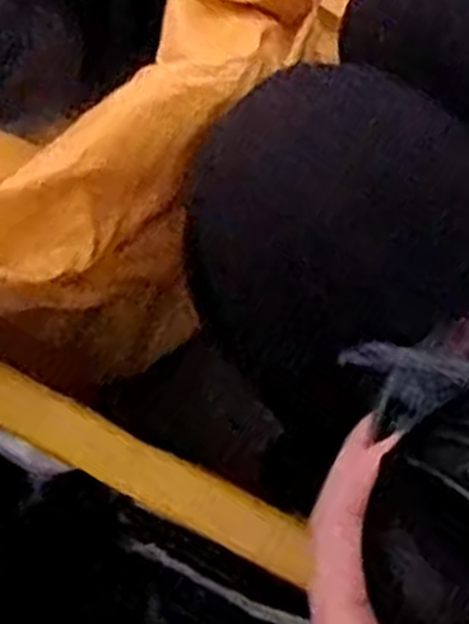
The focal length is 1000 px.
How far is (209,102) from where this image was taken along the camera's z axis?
42.6 centimetres

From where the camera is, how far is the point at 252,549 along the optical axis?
474 millimetres

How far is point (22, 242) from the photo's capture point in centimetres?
41.7

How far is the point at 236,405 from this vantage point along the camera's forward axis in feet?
2.152

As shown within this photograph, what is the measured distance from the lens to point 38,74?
48.9 cm

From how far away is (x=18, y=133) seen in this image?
49.5cm

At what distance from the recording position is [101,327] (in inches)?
25.02

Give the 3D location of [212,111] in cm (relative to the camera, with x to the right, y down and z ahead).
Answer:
(-1.0, -8.6, 42.8)

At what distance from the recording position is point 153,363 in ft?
2.143

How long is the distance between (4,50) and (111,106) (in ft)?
0.314

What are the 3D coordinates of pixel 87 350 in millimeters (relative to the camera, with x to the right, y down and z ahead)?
(-91, 23, 645)

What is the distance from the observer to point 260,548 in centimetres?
47.3

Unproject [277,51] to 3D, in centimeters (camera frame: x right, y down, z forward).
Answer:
(2.0, -12.4, 46.6)
